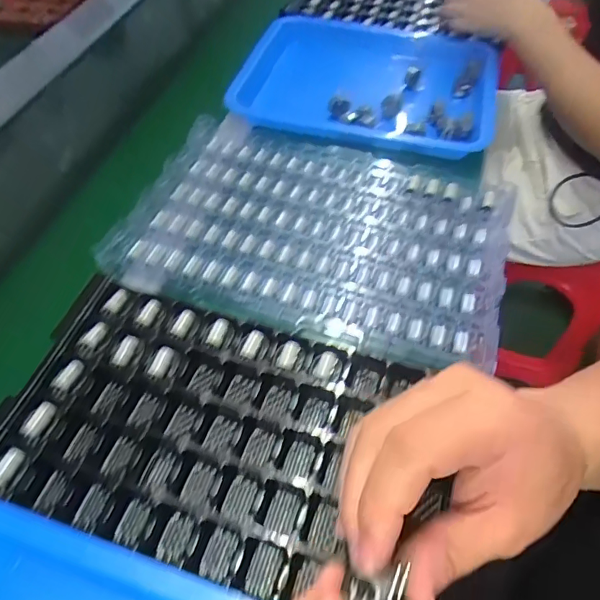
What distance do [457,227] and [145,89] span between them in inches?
54.36

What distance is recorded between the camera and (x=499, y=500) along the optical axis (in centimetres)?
19.0

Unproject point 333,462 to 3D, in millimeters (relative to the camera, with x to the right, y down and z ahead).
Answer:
(26, 124, 353)

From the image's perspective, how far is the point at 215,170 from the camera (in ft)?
1.692

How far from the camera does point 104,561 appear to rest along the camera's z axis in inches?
11.48

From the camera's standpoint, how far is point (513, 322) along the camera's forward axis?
4.359ft

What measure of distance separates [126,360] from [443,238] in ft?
1.042

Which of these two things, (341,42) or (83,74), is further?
(83,74)

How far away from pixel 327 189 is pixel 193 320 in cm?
20.8

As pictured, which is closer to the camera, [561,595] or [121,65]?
[561,595]

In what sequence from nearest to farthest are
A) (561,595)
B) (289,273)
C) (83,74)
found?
(561,595)
(289,273)
(83,74)

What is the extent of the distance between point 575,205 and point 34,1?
98.6 cm

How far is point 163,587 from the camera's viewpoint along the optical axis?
284mm

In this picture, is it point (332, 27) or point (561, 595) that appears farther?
point (332, 27)

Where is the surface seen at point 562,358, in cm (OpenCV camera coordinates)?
(59.5, 13.2, 103.2)

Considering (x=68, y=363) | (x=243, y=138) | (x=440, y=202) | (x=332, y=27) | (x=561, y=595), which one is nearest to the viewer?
(x=561, y=595)

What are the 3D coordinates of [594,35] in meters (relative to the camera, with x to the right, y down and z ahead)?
(0.358, -0.321, 0.549)

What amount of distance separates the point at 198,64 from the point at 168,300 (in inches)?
52.14

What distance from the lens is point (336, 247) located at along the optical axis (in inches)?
17.77

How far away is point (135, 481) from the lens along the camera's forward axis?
0.329 meters

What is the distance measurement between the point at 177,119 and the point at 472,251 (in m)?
1.386

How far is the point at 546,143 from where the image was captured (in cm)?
71.4

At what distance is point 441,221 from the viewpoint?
0.468 m
